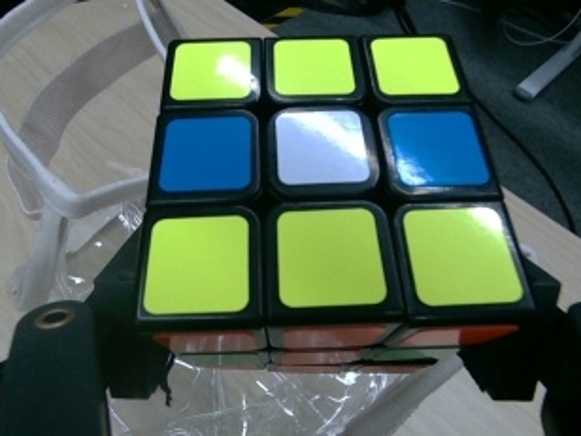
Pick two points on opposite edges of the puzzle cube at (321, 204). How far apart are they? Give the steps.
True size: about 6.1 cm
Edges: (148, 204), (502, 204)
Apparent size = 502 - 148 = 354 px
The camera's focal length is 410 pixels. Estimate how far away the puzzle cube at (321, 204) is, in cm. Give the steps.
Distance from the camera = focal length * true size / apparent size = 410 * 6.1 / 354 = 7.1 cm
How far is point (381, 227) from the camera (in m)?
0.069
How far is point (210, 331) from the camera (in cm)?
6.3
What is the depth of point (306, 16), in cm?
172.3
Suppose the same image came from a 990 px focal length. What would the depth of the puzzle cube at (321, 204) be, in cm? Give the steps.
Distance from the camera = focal length * true size / apparent size = 990 * 6.1 / 354 = 17.1 cm
